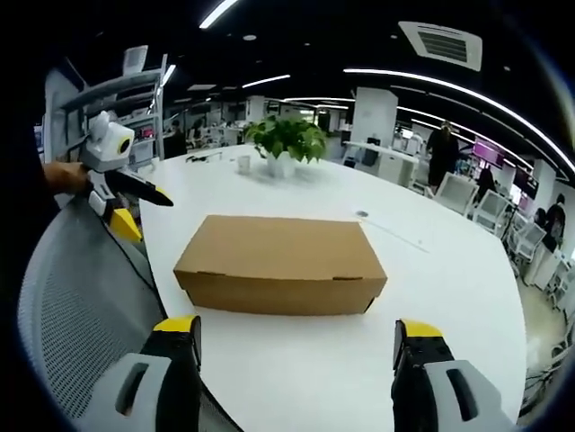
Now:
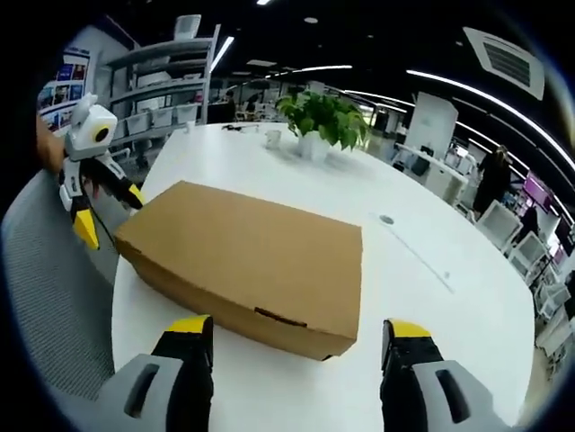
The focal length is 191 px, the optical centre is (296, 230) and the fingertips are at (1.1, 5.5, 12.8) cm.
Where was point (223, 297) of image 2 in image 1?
[296, 279]
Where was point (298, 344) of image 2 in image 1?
[351, 299]
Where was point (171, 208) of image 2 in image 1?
[212, 238]
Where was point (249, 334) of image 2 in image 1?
[299, 311]
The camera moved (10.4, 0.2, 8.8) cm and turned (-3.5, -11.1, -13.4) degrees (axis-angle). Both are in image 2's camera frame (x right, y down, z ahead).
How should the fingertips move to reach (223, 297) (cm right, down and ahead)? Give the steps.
In image 1: (296, 279)
Lens distortion: too large to triangulate
Depth by eye ≈ 13.5 cm
Right of the camera ≈ -5.7 cm
Down from the camera ≈ 5.2 cm
Offset = (right, down, depth) - fingertips = (-5.7, 5.2, 13.5) - (1.1, 5.5, 12.8) = (-6.8, -0.3, 0.7) cm
Between the fingers? no
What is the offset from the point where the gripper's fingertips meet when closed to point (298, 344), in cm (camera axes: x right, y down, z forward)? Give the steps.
In image 1: (351, 299)
Lens distortion: too large to triangulate
Depth by eye ≈ 15.6 cm
Right of the camera ≈ 0.2 cm
Down from the camera ≈ 10.6 cm
Offset = (right, down, depth) - fingertips = (0.2, 10.6, 15.6) - (1.1, 5.5, 12.8) = (-0.9, 5.1, 2.8) cm
Between the fingers? no
